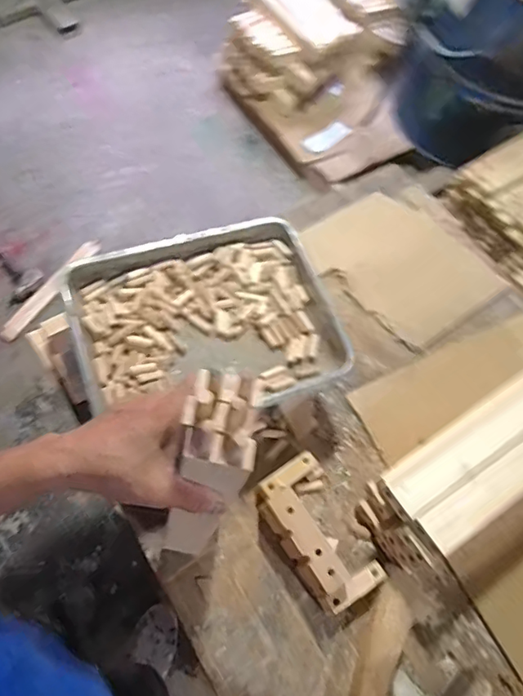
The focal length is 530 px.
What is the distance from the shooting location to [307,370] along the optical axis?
82.6 centimetres

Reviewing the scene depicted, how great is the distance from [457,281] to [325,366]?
40.1 centimetres

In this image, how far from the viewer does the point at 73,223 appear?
1.756 meters

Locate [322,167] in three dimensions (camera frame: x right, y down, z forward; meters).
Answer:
(0.227, -0.702, 2.051)

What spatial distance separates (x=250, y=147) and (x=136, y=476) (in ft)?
6.210

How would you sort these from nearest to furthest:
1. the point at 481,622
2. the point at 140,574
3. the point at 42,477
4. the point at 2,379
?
the point at 42,477 < the point at 481,622 < the point at 140,574 < the point at 2,379

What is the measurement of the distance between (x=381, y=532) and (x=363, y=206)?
61.0cm

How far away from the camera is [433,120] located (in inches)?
80.56

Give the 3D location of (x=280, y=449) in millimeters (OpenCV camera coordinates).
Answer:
(26, 159, 851)

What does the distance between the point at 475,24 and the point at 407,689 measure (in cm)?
169.8

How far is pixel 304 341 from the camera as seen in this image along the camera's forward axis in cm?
84.0

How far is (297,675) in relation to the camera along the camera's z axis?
73.6 cm

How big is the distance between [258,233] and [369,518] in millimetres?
471

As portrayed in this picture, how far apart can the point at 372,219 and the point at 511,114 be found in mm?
1293

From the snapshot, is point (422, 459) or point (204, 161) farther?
point (204, 161)

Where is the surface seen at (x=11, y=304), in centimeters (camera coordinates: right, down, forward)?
(-79.2, -13.7, 158.6)

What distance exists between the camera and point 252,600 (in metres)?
0.751

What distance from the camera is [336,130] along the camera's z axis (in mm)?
2064

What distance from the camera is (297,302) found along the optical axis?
0.854 meters

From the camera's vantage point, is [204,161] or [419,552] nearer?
[419,552]

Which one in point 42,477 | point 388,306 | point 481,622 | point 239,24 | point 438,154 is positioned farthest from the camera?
point 438,154

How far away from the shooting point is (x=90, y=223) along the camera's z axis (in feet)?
5.765

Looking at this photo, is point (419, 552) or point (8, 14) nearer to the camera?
point (419, 552)
